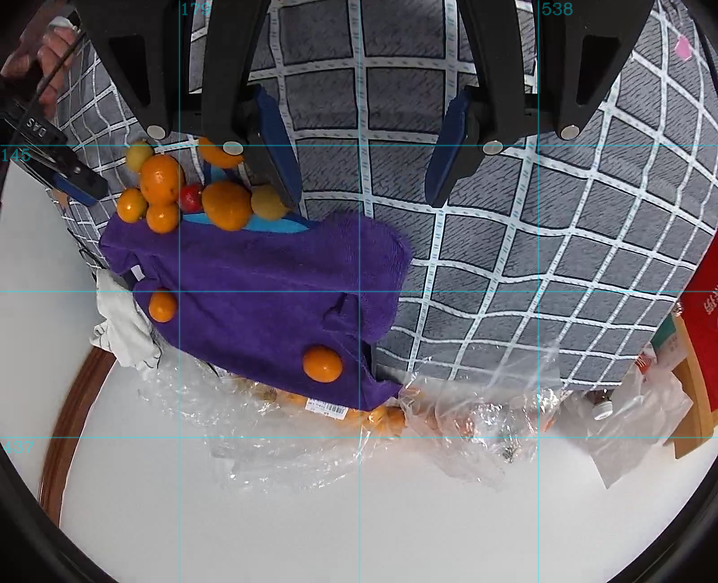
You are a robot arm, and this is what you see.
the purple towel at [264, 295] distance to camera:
23.9 cm.
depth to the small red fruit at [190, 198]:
16.8 cm.
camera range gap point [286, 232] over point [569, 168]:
6.9 cm.
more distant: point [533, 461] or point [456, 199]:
Point [533, 461].
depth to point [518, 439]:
22.9 cm.
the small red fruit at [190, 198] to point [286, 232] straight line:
8.2 cm.
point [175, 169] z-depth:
15.9 cm.
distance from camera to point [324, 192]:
15.9 cm.
